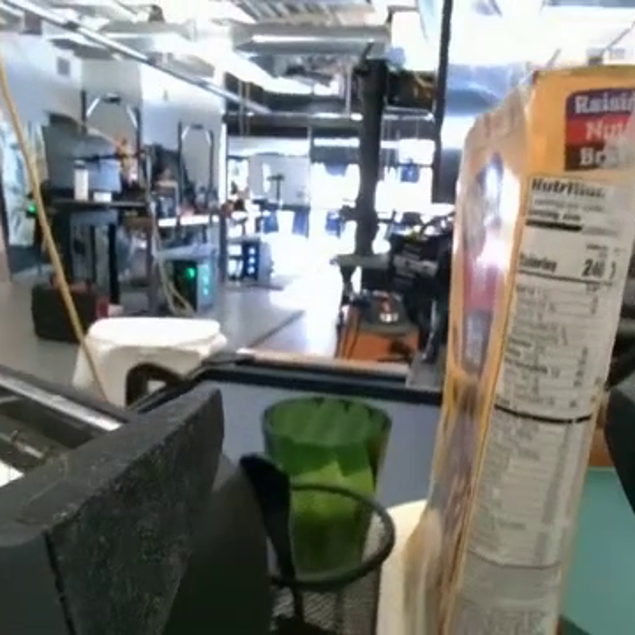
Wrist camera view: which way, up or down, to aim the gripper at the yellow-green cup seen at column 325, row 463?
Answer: down
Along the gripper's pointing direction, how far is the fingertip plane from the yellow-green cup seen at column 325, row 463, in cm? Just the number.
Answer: 21.1
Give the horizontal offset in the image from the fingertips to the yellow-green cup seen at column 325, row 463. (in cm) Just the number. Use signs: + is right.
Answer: -3.8
